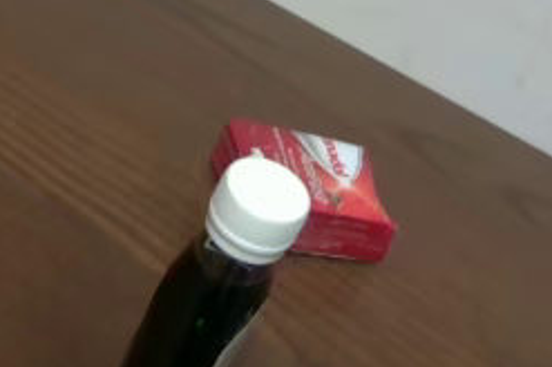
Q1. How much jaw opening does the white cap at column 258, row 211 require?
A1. Approximately 2.9 centimeters

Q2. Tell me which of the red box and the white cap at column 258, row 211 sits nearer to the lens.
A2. The white cap

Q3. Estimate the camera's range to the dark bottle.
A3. Approximately 22.8 centimeters

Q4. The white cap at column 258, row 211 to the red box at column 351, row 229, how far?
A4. Approximately 17.0 centimeters

